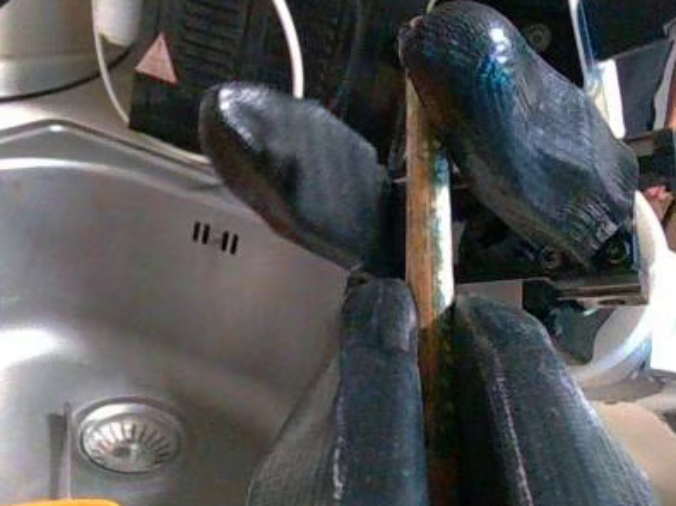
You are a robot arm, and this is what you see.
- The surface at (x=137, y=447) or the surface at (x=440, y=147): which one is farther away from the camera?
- The farther one is the surface at (x=137, y=447).
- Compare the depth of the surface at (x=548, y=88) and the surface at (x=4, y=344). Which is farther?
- My answer is the surface at (x=4, y=344).
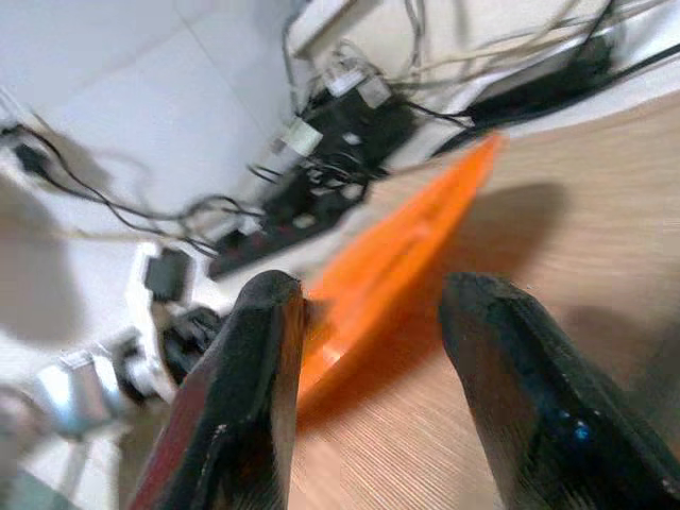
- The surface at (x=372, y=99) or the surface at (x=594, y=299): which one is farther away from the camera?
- The farther one is the surface at (x=372, y=99).
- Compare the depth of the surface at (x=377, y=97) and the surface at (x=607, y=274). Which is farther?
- My answer is the surface at (x=377, y=97).
